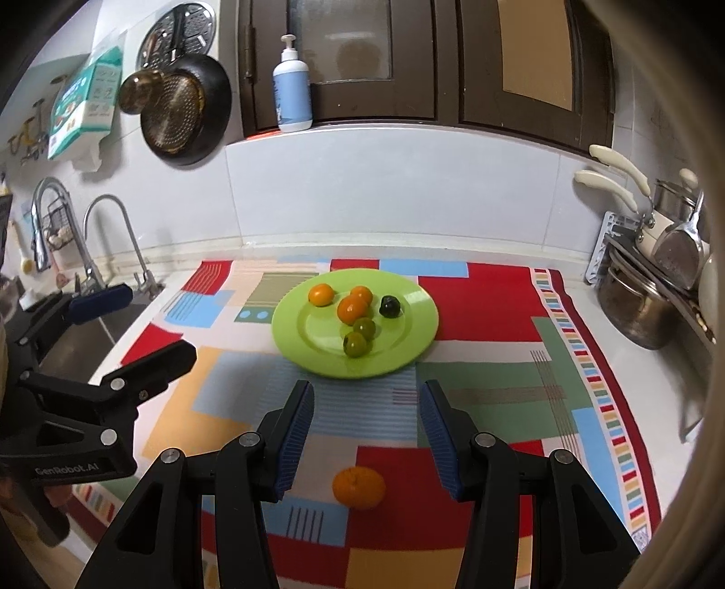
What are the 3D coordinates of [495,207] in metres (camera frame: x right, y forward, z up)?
(0.220, 0.419, 0.178)

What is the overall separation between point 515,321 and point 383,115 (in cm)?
40.3

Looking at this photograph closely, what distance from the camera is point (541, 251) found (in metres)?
0.449

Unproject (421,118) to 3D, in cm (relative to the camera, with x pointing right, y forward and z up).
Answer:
(9.5, 39.4, 33.6)

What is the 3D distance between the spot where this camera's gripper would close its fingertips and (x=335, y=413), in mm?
157

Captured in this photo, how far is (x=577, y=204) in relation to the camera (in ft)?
1.250

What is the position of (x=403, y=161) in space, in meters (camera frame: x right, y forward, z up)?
(0.058, 0.391, 0.235)

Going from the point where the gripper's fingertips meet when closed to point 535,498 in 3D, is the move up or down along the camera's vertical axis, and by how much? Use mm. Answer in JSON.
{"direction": "down", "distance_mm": 20}

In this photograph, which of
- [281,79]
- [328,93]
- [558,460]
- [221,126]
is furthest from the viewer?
[328,93]

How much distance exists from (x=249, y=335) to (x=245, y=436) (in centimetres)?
31.3

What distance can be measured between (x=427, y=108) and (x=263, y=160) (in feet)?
0.972

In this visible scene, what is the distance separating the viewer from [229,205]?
0.456m

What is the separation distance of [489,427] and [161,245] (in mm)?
722

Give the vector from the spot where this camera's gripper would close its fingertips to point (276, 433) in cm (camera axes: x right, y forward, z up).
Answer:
(-2.9, -5.1, -0.2)

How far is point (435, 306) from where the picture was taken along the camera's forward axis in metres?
0.365

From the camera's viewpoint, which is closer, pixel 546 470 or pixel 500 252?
pixel 546 470

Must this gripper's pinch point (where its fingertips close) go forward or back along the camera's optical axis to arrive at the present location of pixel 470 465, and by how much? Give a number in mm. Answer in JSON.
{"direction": "back", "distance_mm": 61}

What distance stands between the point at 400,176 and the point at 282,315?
28.1cm

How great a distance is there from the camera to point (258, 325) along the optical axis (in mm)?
377

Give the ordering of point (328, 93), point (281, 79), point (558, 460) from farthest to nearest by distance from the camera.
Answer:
point (328, 93) > point (281, 79) > point (558, 460)

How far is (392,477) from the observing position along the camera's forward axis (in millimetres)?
212

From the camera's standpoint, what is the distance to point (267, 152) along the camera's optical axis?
391 millimetres

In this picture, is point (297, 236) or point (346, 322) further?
point (297, 236)

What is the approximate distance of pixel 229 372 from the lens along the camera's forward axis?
309mm

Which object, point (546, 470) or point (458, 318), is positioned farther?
point (458, 318)

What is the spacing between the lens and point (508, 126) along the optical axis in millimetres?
373

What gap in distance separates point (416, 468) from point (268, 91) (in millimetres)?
609
